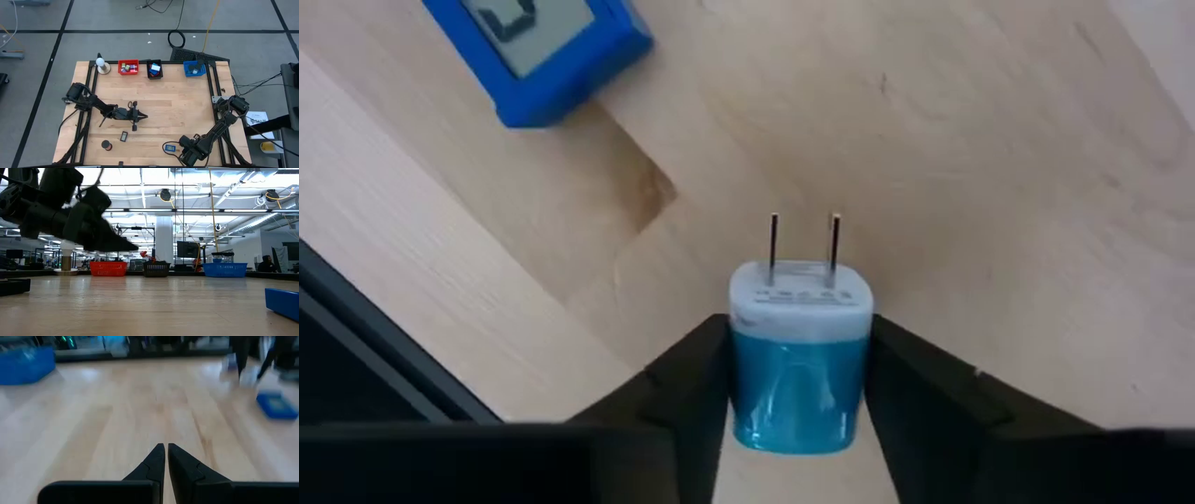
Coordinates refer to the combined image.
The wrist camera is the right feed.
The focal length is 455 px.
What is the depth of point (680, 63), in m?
0.100
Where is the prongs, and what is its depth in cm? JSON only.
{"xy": [835, 245], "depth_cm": 10.5}
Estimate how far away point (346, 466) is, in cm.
3.6
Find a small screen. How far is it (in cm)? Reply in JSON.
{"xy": [538, 43], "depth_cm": 8.8}
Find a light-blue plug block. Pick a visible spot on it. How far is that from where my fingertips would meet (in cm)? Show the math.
Where the fingertips would meet: pixel (792, 332), depth ≈ 10.9 cm
Light-blue plug block: pixel (802, 378), depth ≈ 8.7 cm
Ahead = object depth - fingertip depth = 8.7 - 10.9 = -2.2 cm
Right of the fingertips ≈ 0.0 cm
Down from the fingertips ≈ 0.5 cm
Total distance = √(ahead² + right² + down²) = √((-2.2)² + 0.0² + 0.5²) = 2.3 cm
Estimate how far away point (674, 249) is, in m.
0.112
